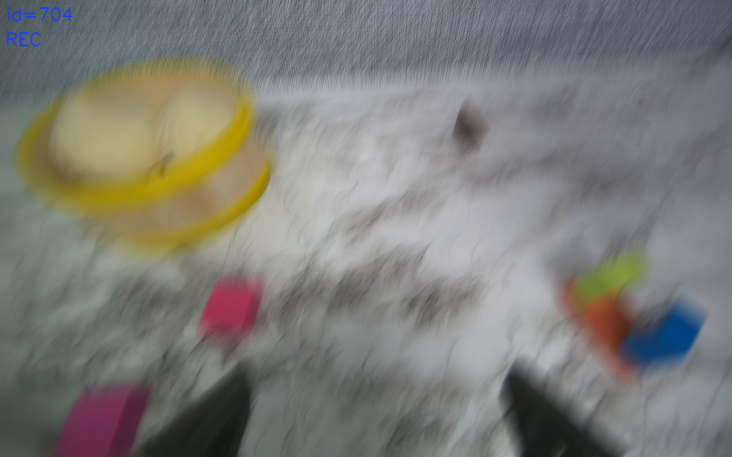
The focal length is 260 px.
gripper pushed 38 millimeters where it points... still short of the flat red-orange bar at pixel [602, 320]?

yep

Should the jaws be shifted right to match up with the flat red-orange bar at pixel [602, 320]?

yep

